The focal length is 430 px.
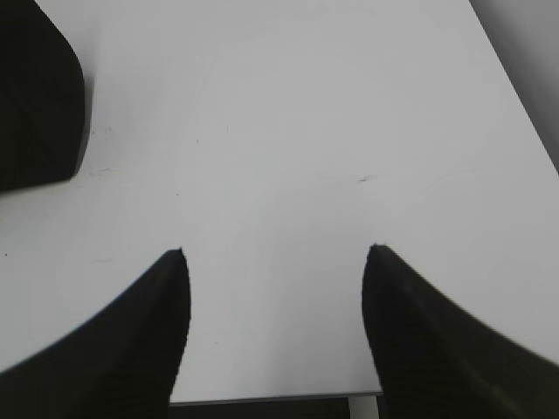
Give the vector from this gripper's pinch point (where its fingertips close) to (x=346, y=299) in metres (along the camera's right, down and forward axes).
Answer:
(0.052, 0.058, 0.214)

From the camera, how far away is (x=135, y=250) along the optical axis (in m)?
0.365

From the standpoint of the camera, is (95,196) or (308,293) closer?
(308,293)

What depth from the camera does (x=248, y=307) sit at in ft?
1.098

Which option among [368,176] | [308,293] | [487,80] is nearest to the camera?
[308,293]

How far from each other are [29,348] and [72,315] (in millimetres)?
36

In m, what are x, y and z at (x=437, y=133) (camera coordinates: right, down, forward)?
(0.152, -0.059, 0.422)

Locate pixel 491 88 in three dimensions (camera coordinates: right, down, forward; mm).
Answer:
(219, -110, 451)

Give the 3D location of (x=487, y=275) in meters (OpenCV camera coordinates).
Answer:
(0.163, 0.065, 0.342)

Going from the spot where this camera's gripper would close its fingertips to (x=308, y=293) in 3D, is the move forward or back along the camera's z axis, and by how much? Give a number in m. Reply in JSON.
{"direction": "forward", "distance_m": 0.218}

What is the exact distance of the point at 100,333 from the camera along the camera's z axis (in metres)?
0.078

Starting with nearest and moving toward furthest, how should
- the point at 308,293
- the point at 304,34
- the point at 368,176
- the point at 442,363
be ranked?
the point at 442,363 < the point at 308,293 < the point at 368,176 < the point at 304,34

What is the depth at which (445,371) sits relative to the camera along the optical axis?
6.9cm

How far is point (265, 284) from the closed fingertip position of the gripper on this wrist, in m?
0.228

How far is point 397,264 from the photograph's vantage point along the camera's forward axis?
105mm

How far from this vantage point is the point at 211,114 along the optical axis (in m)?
0.448

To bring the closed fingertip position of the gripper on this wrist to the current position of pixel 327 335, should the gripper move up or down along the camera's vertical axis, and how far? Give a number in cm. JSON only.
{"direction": "down", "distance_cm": 8.1}

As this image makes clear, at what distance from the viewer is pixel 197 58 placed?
495 millimetres

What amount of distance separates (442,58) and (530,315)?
287mm

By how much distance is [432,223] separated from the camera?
0.368 meters

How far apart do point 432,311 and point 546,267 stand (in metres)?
0.318

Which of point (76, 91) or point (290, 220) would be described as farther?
point (76, 91)

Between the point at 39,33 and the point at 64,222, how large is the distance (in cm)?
17.3

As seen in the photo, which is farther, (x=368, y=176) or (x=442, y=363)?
(x=368, y=176)

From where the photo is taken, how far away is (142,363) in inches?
3.26

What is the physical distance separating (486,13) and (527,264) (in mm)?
364

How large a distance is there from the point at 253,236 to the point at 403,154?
16.3 cm
